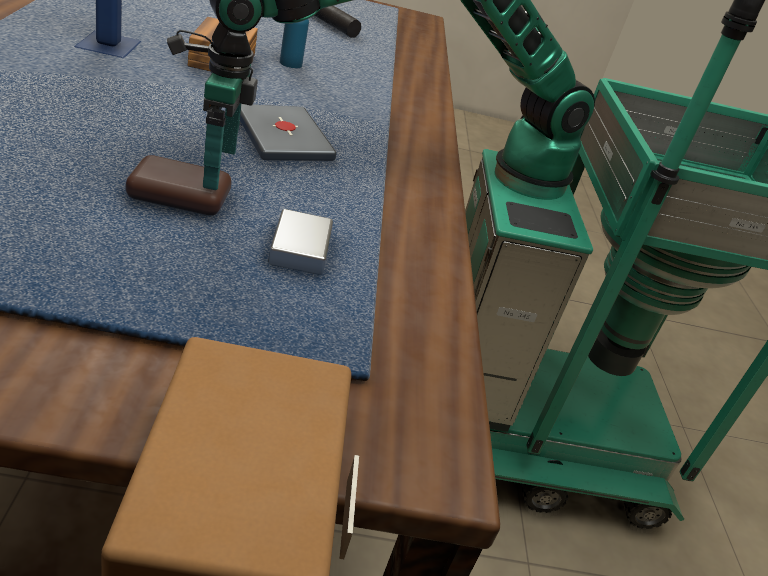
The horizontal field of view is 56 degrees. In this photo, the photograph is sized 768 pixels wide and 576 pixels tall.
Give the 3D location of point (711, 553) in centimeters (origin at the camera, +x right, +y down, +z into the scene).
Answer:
(87.0, 70.6, 191.2)

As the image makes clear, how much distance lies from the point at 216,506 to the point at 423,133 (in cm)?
125.1

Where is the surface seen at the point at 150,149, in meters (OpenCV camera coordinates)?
(-0.441, -0.261, 1.358)

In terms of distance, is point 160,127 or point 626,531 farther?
point 626,531

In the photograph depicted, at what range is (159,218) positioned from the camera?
1.181m

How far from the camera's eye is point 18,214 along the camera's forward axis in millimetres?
1105

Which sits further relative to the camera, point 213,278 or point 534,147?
point 534,147

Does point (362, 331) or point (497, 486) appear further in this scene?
point (497, 486)

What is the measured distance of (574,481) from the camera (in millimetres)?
1807

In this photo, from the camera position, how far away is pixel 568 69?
4.758ft

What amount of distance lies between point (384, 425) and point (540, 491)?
1.040 metres

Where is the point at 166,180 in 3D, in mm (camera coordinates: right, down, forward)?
(-361, -179, 1195)

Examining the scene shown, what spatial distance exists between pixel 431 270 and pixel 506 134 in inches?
115.24

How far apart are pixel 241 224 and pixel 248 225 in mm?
12

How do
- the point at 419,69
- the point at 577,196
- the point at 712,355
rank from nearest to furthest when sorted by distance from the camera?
the point at 419,69 < the point at 712,355 < the point at 577,196

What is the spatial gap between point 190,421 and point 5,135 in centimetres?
82.5

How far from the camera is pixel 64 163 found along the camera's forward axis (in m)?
1.252

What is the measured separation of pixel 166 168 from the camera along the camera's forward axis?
1.226m

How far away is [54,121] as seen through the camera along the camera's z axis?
53.67 inches

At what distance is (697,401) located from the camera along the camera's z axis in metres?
2.432

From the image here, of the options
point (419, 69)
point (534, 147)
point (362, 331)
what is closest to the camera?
point (362, 331)

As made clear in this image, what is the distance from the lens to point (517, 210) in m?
1.537

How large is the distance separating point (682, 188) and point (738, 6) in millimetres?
332
